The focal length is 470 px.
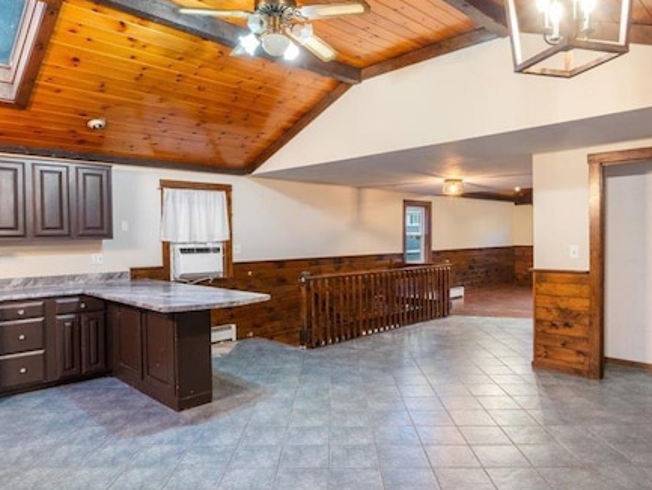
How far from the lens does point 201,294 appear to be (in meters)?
3.99

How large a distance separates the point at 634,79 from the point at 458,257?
7.60m

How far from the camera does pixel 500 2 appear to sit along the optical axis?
3370 mm

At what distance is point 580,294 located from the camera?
14.6 feet

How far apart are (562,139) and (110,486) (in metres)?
4.24

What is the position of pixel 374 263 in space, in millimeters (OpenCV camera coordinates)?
(873, 327, 8527)

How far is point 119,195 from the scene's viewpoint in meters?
5.47

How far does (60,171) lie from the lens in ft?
15.3

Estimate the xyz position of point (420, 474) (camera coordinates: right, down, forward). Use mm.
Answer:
(545, 1311, 2694)

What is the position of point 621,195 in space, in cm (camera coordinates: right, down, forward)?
(304, -51, 485)

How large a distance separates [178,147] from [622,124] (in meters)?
4.45

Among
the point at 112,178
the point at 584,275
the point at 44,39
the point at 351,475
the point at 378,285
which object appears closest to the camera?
the point at 351,475

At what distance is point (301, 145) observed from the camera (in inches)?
230

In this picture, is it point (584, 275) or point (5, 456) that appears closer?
point (5, 456)

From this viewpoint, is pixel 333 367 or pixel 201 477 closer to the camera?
pixel 201 477

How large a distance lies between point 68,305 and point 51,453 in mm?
1689

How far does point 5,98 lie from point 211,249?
9.04ft

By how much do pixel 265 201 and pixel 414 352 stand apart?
302cm

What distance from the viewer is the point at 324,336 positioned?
5806 mm

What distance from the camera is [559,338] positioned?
4.59 meters

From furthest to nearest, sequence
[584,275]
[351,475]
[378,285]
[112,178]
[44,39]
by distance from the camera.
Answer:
[378,285], [112,178], [584,275], [44,39], [351,475]

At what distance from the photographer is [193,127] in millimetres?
5225
